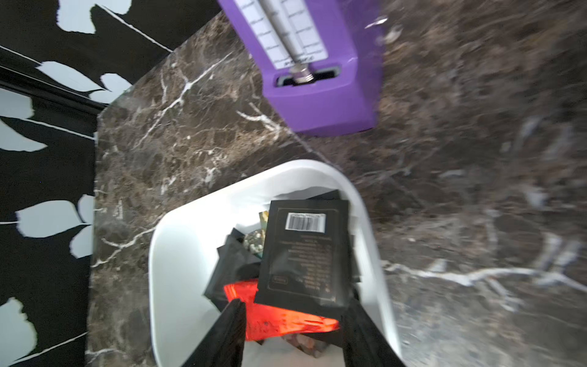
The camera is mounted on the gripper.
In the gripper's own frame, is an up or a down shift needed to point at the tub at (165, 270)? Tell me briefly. Shift down.
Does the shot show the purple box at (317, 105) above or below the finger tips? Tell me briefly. The purple box at (317, 105) appears above the finger tips in the shot.
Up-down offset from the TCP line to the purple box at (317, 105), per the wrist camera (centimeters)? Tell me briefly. Nudge it 6.9 centimetres up.
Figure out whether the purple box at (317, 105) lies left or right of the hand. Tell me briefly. Looks like right.
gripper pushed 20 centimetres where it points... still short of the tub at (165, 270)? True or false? False
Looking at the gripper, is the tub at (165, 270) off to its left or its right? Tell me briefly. The answer is left.
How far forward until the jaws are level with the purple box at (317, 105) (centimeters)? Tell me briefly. Approximately 11.6 centimetres.
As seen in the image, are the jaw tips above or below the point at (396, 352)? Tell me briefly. The jaw tips appear above the point at (396, 352) in the image.
